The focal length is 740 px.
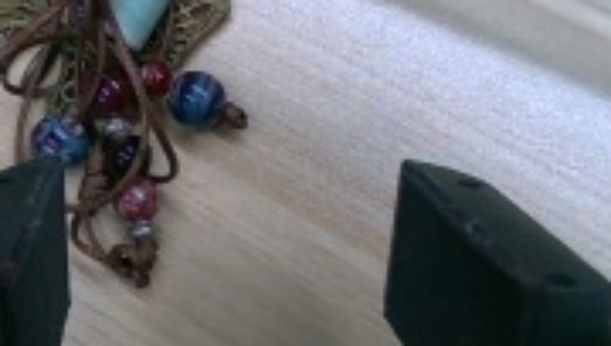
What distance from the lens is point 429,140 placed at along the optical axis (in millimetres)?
133

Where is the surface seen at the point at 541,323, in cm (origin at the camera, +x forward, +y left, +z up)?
(7.4, -2.2, -1.4)

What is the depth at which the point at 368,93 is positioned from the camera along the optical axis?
134 mm

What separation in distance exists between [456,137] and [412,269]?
44 mm

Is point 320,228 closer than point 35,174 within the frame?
No

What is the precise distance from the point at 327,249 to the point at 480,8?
5.1 cm

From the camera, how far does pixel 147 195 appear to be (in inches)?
4.72

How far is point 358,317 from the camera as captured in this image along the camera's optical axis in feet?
0.413

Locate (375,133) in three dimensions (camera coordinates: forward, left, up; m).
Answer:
(0.133, -0.011, 0.007)

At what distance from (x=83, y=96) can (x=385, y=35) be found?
5.5cm

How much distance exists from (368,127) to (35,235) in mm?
70

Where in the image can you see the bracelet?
(62, 22)

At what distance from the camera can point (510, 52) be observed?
0.138 metres

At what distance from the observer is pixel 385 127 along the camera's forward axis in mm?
133

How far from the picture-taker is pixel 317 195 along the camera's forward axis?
0.130 meters

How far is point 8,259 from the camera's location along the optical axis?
7.0 cm

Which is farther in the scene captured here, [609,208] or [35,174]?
[609,208]
